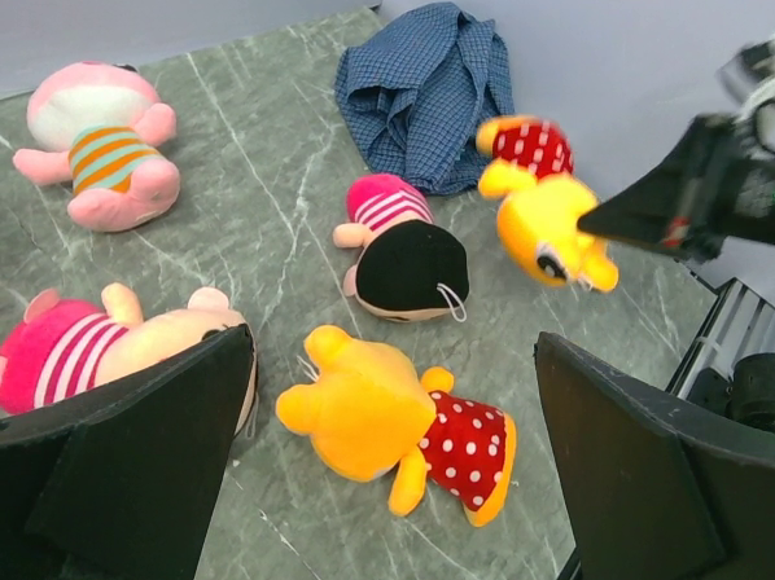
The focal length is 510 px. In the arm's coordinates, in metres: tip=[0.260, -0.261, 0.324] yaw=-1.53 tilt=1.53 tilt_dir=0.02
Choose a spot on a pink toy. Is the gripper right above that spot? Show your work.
Pink toy: at (99, 119)
Going straight down, the gripper lands at: (289, 534)
Offset right in the picture ≈ -0.227 m
Offset up in the picture ≈ 0.312 m
Picture right, in the arm's axes = (cos(yaw), sin(yaw)) = (cos(-1.53), sin(-1.53)) = (0.041, -0.999)
Picture up, in the arm's axes = (-sin(yaw), cos(yaw)) = (0.999, 0.041)
Move = offset right × picture right + offset up × picture up = -0.227 × (0.041, -0.999) + 0.312 × (0.999, 0.041) = (0.302, 0.240) m
New position = tip + move = (0.260, -0.261) + (0.302, 0.240) = (0.562, -0.021) m
Distance to move = √(0.302² + 0.240²) = 0.386 m
Lined up (within 0.02 m)? 0.386 ≥ 0.02, so no
